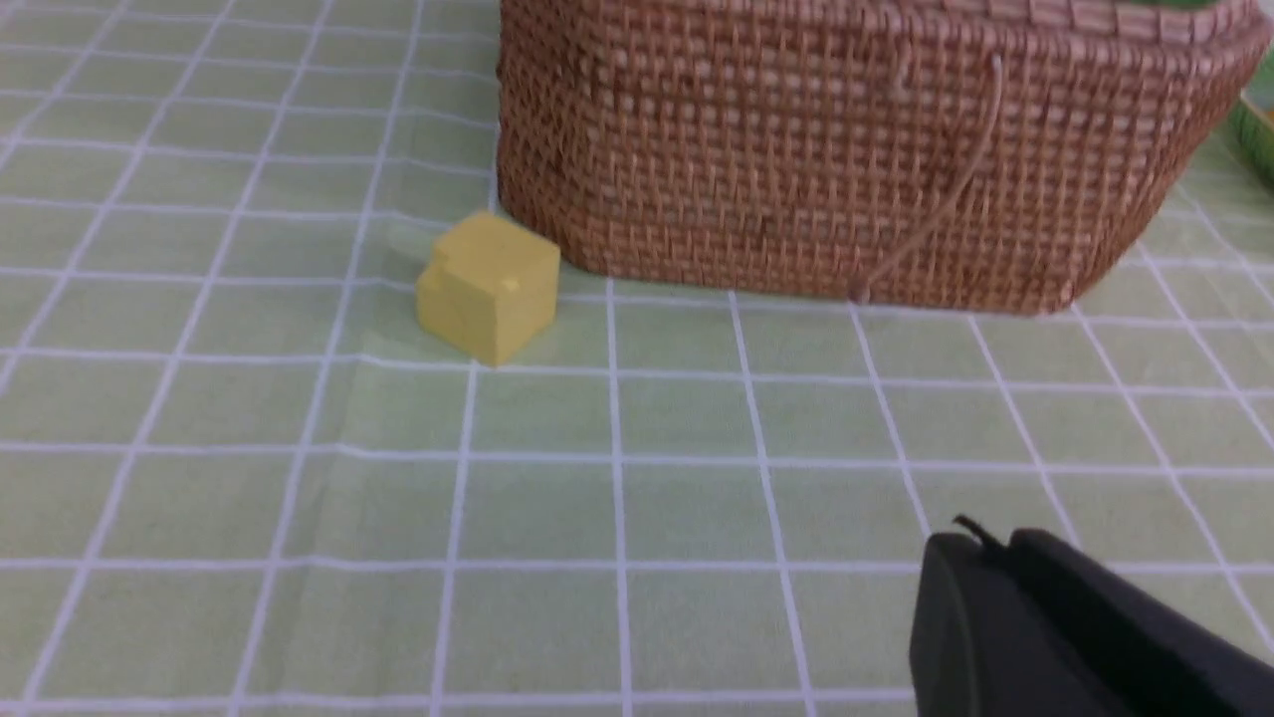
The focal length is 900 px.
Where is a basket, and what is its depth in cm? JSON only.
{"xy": [846, 149], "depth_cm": 30.4}
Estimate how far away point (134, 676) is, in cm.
21.9
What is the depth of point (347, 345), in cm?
30.6
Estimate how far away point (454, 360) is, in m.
0.307
